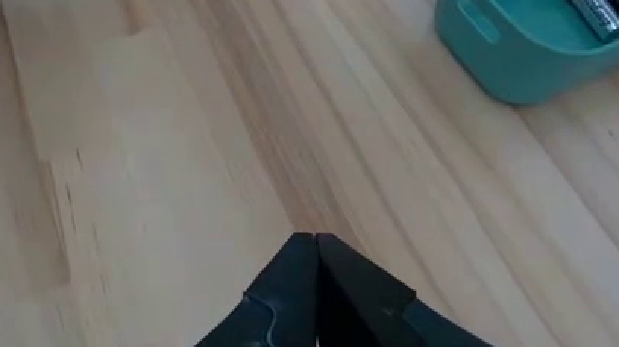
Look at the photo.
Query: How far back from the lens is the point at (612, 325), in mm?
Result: about 240 millimeters
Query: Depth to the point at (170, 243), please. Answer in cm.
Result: about 24.0 centimeters
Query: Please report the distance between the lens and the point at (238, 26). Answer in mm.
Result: about 302 millimeters
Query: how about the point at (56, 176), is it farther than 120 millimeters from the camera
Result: yes
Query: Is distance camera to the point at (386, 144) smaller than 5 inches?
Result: no
